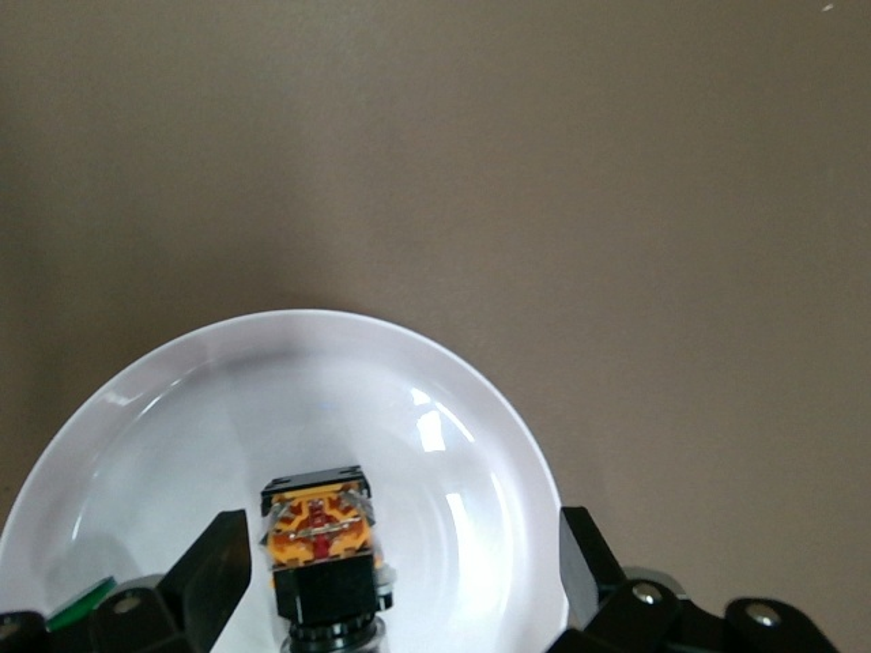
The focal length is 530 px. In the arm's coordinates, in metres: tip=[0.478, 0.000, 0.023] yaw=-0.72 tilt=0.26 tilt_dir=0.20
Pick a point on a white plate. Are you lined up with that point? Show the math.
White plate: pixel (252, 400)
Spot straight below the gripper: (397, 501)
Error right in the image ≈ -0.050 m
Error up in the image ≈ 0.037 m
Image right, in the arm's axes = (cos(yaw), sin(yaw)) = (cos(-0.72), sin(-0.72)) = (0.752, -0.659)
Image up, in the arm's axes = (-sin(yaw), cos(yaw)) = (0.659, 0.752)
Move = error right × image right + error up × image up = -0.050 × (0.752, -0.659) + 0.037 × (0.659, 0.752) = (-0.013, 0.061) m
Target = tip + move = (0.478, 0.000) + (-0.013, 0.061) = (0.465, 0.061) m
Distance to move = √((-0.013)² + 0.061²) = 0.062 m
Lined up (within 0.02 m)? 0.062 ≥ 0.02, so no
